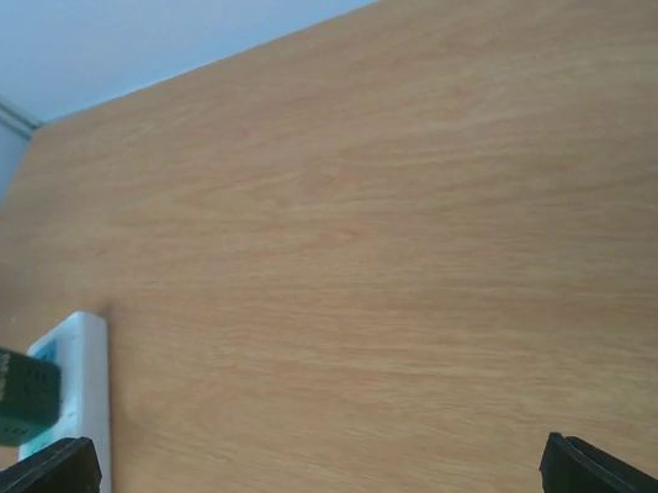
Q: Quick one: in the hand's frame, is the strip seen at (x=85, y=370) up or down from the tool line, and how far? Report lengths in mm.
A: 157 mm down
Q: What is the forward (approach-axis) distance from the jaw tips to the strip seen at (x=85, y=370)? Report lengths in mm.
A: 253 mm
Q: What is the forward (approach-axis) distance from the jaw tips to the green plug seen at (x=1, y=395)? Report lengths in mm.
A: 206 mm
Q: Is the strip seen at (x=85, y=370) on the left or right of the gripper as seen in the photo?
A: Left
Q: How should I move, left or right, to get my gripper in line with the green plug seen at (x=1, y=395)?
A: Left
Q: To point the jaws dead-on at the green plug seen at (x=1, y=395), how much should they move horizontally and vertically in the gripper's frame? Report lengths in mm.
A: 229 mm to the left, then 146 mm down
